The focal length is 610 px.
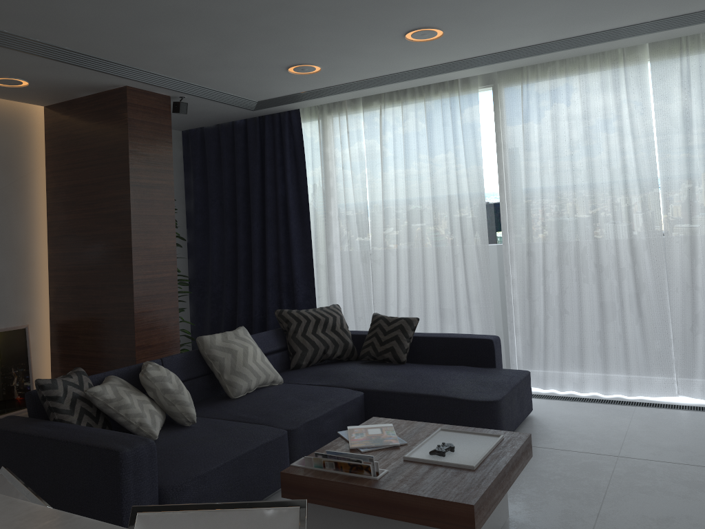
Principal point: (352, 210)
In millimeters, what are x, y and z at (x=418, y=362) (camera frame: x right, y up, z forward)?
(504, -1156, 4612)

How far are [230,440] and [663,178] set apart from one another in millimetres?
3421

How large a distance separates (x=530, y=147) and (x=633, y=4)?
4.65 ft

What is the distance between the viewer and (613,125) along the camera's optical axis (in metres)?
4.55

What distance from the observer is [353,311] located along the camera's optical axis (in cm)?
563

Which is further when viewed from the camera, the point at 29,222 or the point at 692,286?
the point at 29,222

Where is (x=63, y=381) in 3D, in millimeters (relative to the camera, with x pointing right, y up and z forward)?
(-1363, -810, 2870)

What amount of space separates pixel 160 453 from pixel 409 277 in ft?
9.70

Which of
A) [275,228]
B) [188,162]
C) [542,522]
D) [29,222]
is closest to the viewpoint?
[542,522]

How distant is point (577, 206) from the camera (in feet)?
15.2

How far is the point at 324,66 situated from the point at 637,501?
3323 mm

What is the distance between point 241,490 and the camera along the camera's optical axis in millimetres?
2776

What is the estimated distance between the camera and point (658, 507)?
2.68 m

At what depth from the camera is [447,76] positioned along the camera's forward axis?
16.3ft

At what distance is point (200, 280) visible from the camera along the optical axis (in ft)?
21.3

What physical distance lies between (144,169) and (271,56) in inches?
57.7

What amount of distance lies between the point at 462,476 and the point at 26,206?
4428 mm

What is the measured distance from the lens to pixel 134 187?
4733 millimetres

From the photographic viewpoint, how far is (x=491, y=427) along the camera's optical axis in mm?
3486

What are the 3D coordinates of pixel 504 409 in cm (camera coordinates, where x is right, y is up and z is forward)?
(90, -117, 357)

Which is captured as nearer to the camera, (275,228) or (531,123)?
(531,123)

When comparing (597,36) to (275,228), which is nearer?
(597,36)

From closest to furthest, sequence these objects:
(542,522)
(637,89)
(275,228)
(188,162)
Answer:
(542,522), (637,89), (275,228), (188,162)
